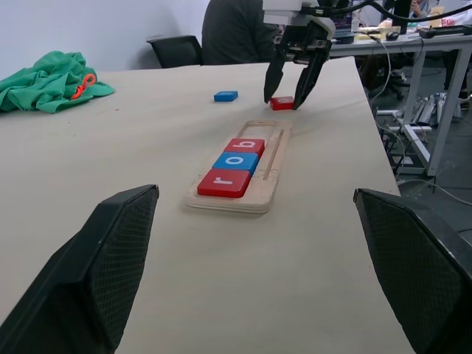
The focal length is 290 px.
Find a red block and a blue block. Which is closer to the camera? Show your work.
Red block: pixel (228, 184), depth ≈ 20.0 cm
Blue block: pixel (243, 161), depth ≈ 22.7 cm
Compare the depths: 20.0 < 22.7
Answer: red block
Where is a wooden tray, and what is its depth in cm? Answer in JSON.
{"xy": [256, 202], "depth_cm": 18.7}
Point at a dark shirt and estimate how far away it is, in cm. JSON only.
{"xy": [237, 37], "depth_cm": 99.1}
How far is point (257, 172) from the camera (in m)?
0.220
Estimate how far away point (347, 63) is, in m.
0.601
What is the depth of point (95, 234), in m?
0.064
